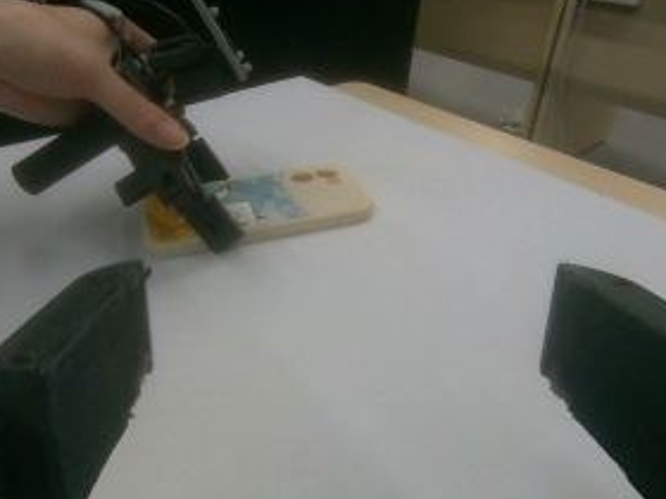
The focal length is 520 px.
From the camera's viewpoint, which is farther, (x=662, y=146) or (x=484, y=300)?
(x=662, y=146)

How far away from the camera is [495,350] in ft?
0.931

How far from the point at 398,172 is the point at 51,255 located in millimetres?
284

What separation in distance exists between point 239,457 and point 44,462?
174 mm

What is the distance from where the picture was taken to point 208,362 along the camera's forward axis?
26.7cm

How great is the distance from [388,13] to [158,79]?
124.5cm

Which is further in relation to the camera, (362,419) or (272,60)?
(272,60)

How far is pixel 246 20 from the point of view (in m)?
1.138

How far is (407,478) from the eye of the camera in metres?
0.219

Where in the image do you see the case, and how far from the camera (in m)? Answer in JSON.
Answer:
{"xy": [267, 212], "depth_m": 0.373}

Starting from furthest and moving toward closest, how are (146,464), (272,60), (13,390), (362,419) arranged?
1. (272,60)
2. (362,419)
3. (146,464)
4. (13,390)

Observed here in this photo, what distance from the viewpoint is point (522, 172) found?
0.464m

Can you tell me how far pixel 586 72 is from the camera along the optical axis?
1.607 meters

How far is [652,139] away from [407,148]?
211.0 cm

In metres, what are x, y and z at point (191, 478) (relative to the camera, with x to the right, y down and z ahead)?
(-0.060, 0.097, 0.213)

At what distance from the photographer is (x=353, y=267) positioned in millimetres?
340

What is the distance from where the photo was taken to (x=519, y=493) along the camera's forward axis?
21.7 cm

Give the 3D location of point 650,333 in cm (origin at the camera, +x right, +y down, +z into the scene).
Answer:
(4.6, 1.2, 7.7)
